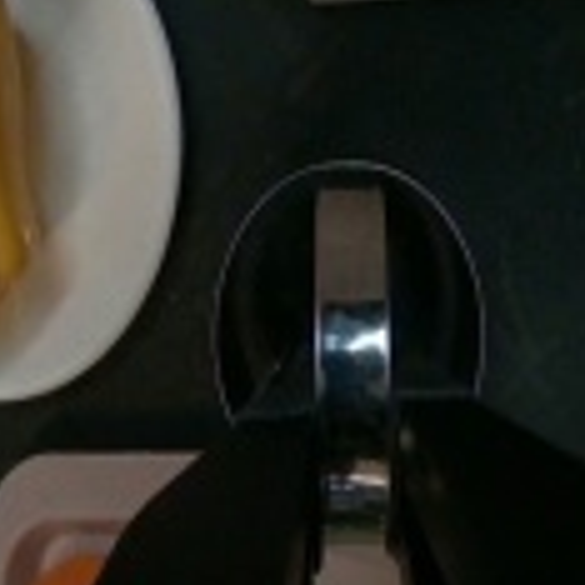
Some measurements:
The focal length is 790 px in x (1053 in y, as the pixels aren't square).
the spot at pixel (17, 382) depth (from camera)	9 inches
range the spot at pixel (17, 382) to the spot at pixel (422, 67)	5 inches
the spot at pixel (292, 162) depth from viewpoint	9 inches
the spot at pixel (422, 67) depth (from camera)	8 inches
